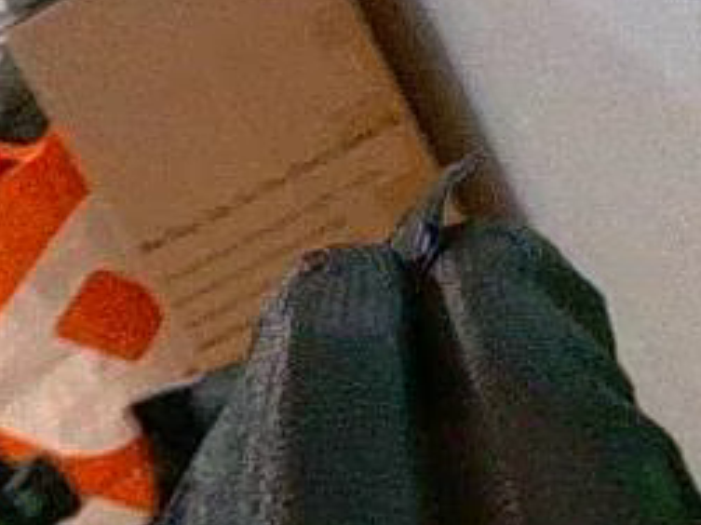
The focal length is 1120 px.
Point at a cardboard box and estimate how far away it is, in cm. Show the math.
Location: (213, 82)
Edges: (107, 201), (375, 47)
Size in the image = √((375 - 107)² + (201 - 47)²) = 309 px
Real size ≈ 17.8 cm
Depth = focal length × real size / size in the image = 1120 × 17.8 / 309 = 64.5 cm
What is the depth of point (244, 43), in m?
0.631
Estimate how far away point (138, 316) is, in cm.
74.4
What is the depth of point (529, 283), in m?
0.084
